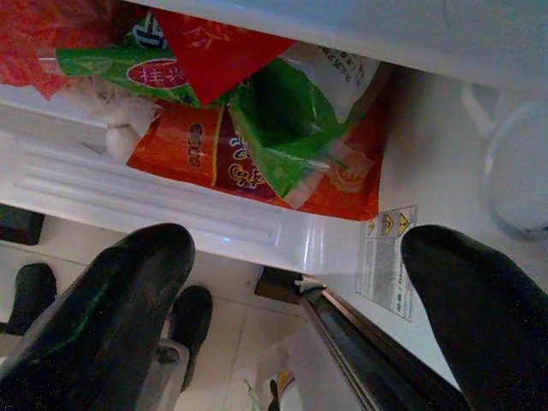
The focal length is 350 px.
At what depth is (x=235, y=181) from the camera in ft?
0.887

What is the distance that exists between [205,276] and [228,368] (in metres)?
0.177

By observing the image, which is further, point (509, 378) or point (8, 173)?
point (8, 173)

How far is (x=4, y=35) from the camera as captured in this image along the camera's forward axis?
7.28 inches

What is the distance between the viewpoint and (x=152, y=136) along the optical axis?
10.35 inches

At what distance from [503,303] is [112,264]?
77 millimetres

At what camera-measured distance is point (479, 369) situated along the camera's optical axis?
73 mm

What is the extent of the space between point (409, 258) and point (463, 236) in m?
0.018

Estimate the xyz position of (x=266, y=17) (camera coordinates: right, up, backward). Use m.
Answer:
(-0.002, 0.046, -0.087)

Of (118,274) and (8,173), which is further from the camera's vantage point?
(8,173)

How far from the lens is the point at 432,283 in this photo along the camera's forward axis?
0.090m

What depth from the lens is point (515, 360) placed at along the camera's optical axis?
63mm

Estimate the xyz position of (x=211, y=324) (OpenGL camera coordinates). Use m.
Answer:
(-0.118, -0.233, -0.645)

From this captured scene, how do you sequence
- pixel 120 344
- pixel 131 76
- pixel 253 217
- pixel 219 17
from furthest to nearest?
pixel 253 217
pixel 131 76
pixel 219 17
pixel 120 344

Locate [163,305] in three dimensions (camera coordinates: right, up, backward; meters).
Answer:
(-0.028, -0.026, -0.085)

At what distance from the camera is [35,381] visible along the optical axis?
0.171 ft

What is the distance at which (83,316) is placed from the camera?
5.9cm

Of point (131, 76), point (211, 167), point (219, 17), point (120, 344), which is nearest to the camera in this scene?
point (120, 344)

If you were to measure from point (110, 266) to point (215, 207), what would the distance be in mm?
478

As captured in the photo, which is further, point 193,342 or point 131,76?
point 193,342

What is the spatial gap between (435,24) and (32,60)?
0.210 metres

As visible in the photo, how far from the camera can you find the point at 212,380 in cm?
63.9

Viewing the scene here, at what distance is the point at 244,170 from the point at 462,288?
20.1cm
